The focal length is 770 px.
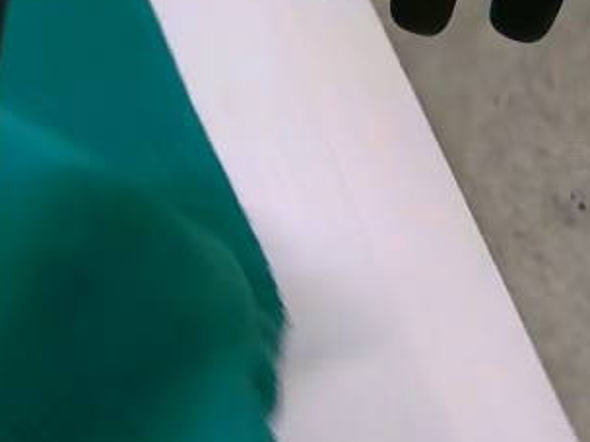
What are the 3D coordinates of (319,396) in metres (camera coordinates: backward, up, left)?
(-0.350, -0.081, -0.011)

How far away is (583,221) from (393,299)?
0.610ft

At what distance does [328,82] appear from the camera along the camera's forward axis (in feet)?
1.673

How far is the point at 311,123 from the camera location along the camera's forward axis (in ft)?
1.541

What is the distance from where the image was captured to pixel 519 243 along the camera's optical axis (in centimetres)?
57.2

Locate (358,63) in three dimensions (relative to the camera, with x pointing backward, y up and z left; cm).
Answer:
(-54.9, 11.3, -4.6)

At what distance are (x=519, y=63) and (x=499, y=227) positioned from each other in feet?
0.407

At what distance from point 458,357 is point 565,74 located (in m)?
0.226

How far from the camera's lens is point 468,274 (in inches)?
20.34

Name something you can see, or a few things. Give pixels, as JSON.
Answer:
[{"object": "towel", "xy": [53, 431]}]

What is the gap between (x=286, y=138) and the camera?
443mm

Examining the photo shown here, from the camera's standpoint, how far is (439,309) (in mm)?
467

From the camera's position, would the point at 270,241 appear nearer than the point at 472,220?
Yes

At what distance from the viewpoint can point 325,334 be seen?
0.377 metres

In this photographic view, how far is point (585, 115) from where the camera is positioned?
20.99 inches

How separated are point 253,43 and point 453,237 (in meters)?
0.189
